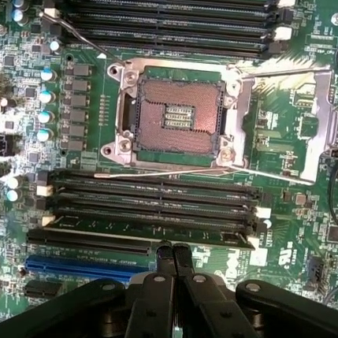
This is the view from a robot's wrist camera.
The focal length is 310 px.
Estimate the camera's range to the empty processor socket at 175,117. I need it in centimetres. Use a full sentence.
Looking through the camera, the empty processor socket at 175,117 is about 21.5 cm away.
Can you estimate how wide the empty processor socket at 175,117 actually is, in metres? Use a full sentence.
In reality, the empty processor socket at 175,117 is 0.057 m wide.
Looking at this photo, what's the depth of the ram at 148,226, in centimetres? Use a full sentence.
The distance from the camera to the ram at 148,226 is 21.5 cm.
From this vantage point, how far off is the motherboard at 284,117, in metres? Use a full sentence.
Seen from the camera, the motherboard at 284,117 lies at a depth of 0.212 m.
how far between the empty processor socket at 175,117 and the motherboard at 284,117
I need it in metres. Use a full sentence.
Measured point to point, the empty processor socket at 175,117 and the motherboard at 284,117 are 0.074 m apart.
